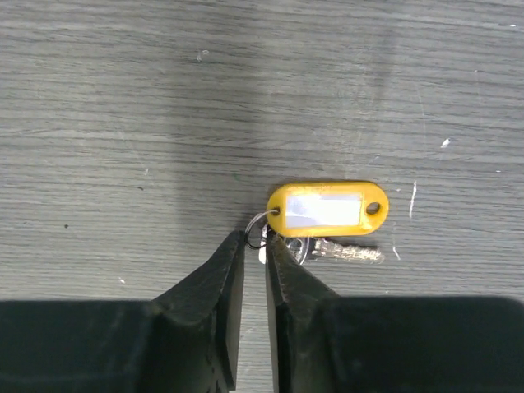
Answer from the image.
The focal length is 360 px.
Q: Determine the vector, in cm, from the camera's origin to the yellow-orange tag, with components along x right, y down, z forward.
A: [2.7, 0.4, 14.1]
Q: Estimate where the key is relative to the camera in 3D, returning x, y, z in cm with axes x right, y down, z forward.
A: [3.4, 2.2, 15.4]
